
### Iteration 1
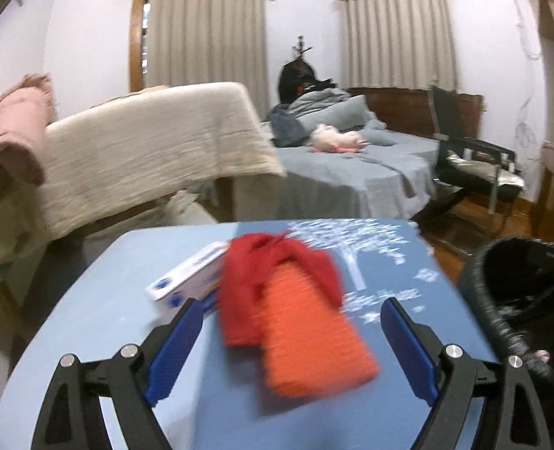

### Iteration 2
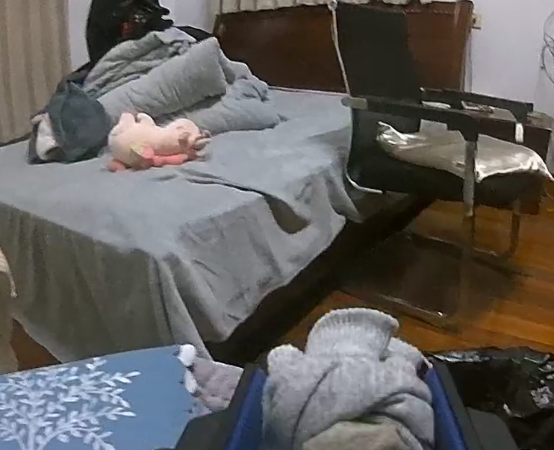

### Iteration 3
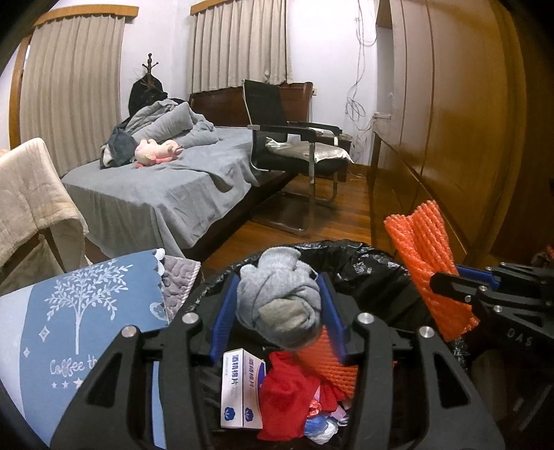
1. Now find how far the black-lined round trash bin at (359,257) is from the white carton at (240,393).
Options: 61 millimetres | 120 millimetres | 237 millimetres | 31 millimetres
237 millimetres
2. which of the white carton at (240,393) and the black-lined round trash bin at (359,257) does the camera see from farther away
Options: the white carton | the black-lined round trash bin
the black-lined round trash bin
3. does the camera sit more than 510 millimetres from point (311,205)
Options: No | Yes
Yes
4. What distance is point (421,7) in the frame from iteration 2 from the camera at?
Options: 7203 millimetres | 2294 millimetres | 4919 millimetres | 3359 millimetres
2294 millimetres
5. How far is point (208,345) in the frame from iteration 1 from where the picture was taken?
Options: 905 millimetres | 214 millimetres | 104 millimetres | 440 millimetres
214 millimetres
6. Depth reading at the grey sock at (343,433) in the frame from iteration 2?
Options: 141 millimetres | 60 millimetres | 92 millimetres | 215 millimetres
92 millimetres
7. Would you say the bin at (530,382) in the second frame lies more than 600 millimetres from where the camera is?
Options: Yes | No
No
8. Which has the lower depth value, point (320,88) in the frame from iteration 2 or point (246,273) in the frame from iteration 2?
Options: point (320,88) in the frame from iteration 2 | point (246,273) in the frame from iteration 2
point (246,273) in the frame from iteration 2
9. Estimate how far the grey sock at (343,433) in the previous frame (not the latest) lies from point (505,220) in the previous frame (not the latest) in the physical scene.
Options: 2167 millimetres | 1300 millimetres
2167 millimetres
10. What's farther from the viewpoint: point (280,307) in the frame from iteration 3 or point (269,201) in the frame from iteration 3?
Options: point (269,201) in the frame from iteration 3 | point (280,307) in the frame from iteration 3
point (269,201) in the frame from iteration 3
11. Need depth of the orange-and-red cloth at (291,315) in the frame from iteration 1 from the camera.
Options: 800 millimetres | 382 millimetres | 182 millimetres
182 millimetres
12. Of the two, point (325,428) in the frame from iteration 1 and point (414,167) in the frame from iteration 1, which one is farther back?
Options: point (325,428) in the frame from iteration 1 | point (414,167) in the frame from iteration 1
point (414,167) in the frame from iteration 1
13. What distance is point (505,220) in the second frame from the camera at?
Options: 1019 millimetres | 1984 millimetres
1984 millimetres
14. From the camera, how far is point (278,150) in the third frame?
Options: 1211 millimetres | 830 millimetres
1211 millimetres
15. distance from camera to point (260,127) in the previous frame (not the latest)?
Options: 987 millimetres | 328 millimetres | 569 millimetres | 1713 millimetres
1713 millimetres
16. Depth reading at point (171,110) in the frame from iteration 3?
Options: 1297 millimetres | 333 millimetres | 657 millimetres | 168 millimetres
1297 millimetres
